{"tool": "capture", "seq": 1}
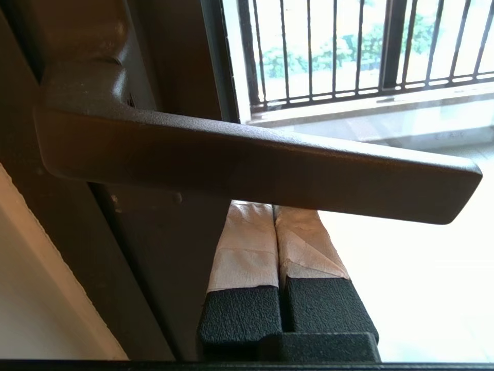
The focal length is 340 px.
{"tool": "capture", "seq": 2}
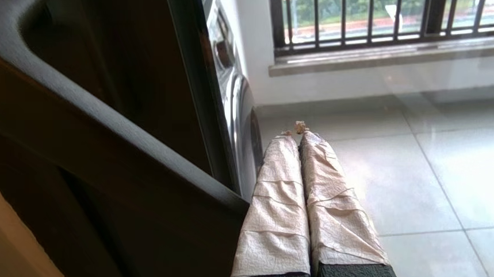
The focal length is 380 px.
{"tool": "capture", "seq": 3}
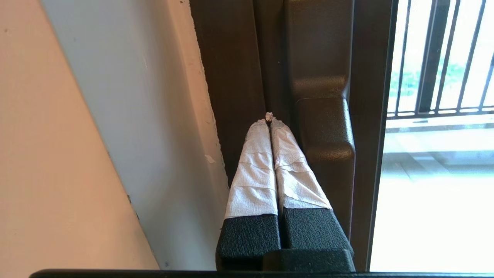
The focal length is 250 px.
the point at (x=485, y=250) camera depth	103 cm
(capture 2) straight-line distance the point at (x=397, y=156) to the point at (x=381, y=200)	25 cm
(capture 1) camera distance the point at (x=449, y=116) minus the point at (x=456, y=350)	73 cm
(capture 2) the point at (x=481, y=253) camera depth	110 cm
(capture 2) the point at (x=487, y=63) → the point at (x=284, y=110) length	93 cm
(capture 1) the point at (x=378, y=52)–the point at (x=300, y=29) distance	40 cm
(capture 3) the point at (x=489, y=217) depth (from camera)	114 cm
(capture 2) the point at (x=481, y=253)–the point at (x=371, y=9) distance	107 cm
